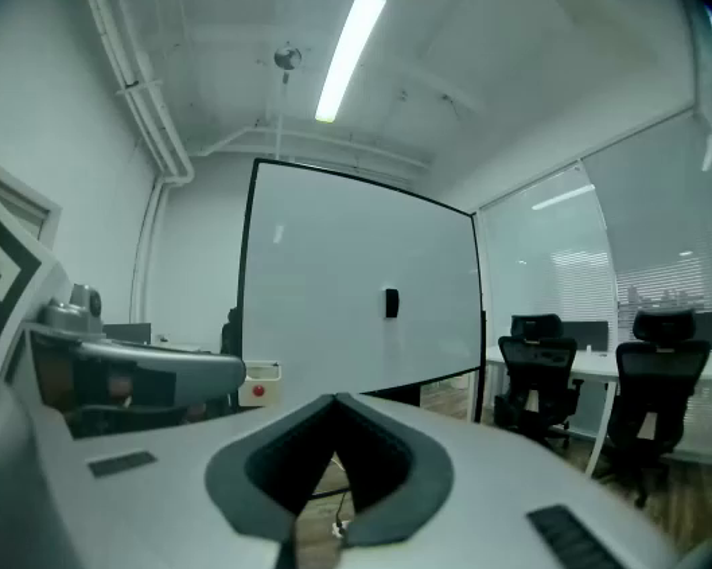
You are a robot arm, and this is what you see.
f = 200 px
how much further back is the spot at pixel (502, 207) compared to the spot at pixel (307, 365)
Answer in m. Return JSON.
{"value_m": 1.20}
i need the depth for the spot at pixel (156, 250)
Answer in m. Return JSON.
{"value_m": 1.64}
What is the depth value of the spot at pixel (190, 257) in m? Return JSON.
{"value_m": 1.87}
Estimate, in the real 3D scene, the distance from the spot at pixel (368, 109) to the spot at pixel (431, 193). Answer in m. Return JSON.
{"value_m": 1.44}
